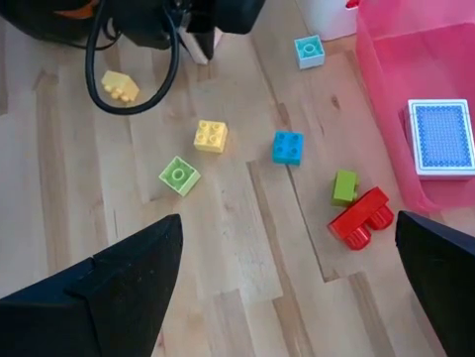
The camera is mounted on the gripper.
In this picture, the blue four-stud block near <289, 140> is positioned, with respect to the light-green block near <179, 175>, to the right.
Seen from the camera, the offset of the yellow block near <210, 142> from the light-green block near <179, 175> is 1.4 inches right, 1.5 inches up and 0.2 inches forward.
